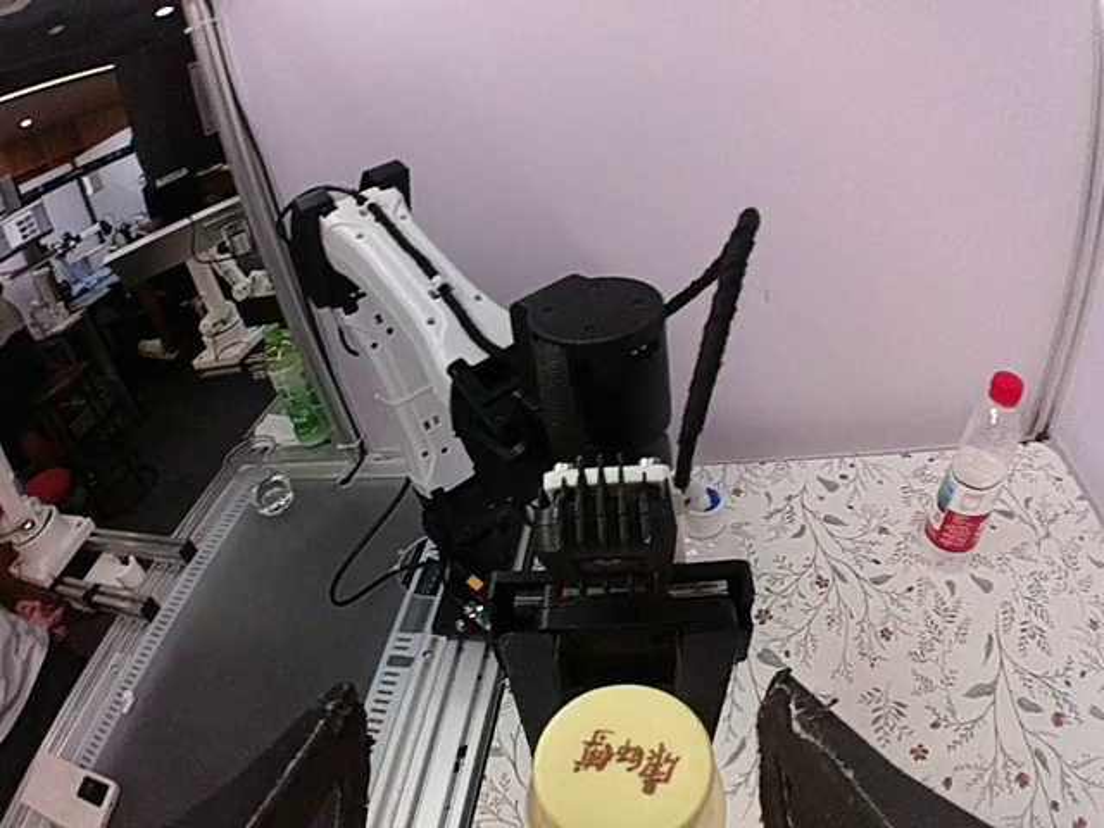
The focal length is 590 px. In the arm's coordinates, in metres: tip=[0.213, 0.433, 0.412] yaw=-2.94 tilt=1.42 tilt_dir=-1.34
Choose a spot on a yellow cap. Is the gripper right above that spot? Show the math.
Yellow cap: pixel (627, 780)
Where the gripper would land: (562, 712)
Gap right in the picture ≈ 0.011 m
Gap up in the picture ≈ -0.016 m
Picture right, in the arm's axes = (cos(yaw), sin(yaw)) = (cos(-2.94), sin(-2.94)) = (-0.980, -0.200)
Picture up, in the arm's axes = (-sin(yaw), cos(yaw)) = (0.200, -0.980)
Move = gap right * picture right + gap up * picture up = 0.011 * (-0.980, -0.200) + (-0.016) * (0.200, -0.980) = (-0.014, 0.013) m
Goal = tip + move = (0.213, 0.433) + (-0.014, 0.013) = (0.199, 0.446) m
Length of the move = sqrt((-0.014)^2 + 0.013^2) = 0.019 m
Lined up (within 0.02 m)? 0.019 < 0.02, so yes
